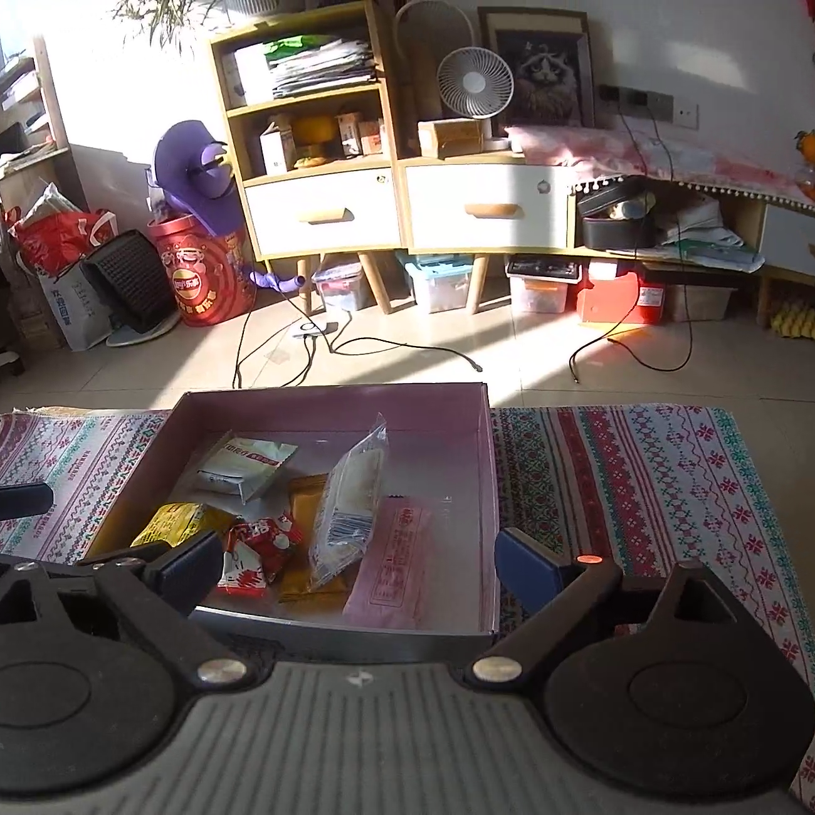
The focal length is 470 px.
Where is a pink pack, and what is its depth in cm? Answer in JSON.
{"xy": [385, 598], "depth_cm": 23.0}
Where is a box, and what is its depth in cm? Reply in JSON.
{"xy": [444, 136], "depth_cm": 85.7}
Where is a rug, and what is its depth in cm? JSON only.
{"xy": [649, 488], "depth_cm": 28.8}
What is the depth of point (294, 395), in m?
0.37
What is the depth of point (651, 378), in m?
0.87
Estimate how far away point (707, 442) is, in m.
0.30
